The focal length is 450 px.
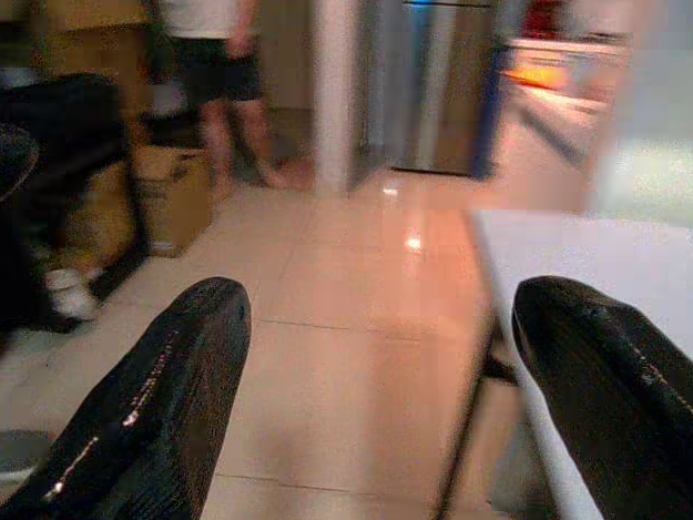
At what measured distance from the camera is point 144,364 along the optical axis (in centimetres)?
6.5

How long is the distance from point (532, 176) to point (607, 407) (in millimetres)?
912

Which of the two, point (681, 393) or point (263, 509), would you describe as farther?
point (263, 509)

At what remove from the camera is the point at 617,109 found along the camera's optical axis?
1.788 feet

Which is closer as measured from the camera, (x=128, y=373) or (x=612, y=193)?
(x=128, y=373)

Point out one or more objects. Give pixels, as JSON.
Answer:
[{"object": "person standing barefoot", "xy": [221, 73]}]

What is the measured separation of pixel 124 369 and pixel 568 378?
0.075 m

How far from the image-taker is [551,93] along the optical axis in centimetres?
91.4

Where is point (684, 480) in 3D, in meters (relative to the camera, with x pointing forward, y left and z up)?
(0.060, -0.045, -0.029)

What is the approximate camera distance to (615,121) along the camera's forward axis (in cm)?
54.5

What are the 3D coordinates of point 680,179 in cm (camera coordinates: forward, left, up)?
(56.6, -42.3, 10.3)

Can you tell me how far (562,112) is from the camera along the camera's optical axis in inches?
30.65

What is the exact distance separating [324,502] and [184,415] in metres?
0.957

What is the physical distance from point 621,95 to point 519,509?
0.760 meters

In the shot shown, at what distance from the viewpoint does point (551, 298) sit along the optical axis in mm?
85

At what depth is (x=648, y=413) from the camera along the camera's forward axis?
61 millimetres

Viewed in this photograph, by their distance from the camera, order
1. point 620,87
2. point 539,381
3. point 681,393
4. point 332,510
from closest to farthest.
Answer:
point 681,393, point 539,381, point 620,87, point 332,510

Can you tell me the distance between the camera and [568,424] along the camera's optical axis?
8.3cm
